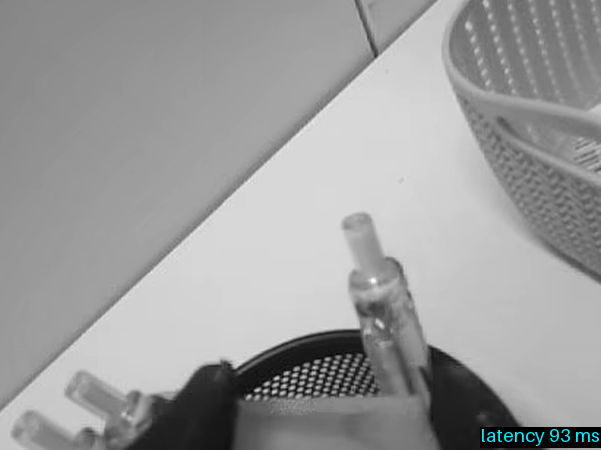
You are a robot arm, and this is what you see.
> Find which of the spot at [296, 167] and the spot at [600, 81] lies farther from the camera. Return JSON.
{"answer": "spot at [296, 167]"}
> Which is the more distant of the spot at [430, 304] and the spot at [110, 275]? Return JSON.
{"answer": "spot at [110, 275]"}
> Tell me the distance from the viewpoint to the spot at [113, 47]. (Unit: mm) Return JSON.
{"answer_mm": 286}
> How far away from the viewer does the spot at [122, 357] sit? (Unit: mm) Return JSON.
{"answer_mm": 302}
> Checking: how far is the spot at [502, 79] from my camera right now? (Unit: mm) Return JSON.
{"answer_mm": 251}
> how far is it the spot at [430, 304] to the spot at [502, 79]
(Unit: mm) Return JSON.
{"answer_mm": 84}
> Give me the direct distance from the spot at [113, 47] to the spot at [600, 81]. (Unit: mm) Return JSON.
{"answer_mm": 196}
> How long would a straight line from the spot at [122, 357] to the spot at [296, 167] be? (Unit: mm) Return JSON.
{"answer_mm": 115}
